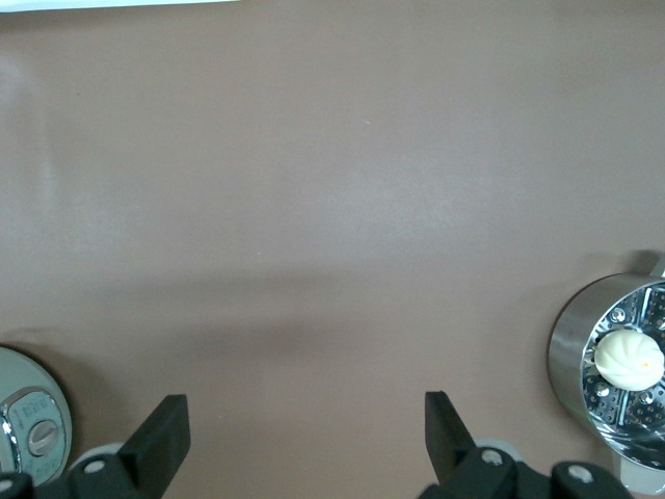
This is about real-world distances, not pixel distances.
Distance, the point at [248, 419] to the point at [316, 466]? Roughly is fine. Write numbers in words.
five inches
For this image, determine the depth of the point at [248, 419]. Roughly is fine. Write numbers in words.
twenty-three inches
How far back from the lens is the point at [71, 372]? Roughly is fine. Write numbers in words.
twenty-three inches
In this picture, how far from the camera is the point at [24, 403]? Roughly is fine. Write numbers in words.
nineteen inches
